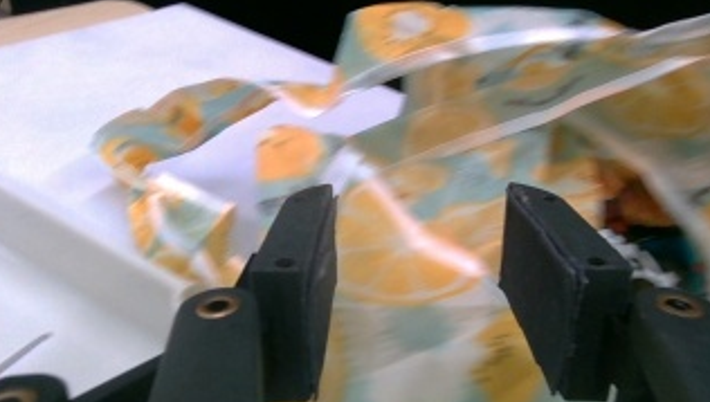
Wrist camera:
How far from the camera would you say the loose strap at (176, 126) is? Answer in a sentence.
The loose strap at (176, 126) sits 253 millimeters from the camera.
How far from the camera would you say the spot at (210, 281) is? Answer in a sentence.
The spot at (210, 281) sits 183 millimeters from the camera.
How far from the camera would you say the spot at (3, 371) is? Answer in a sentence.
The spot at (3, 371) sits 179 millimeters from the camera.
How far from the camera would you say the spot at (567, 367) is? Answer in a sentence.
The spot at (567, 367) sits 71 millimeters from the camera.
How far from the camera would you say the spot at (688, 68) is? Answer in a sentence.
The spot at (688, 68) sits 195 millimeters from the camera.
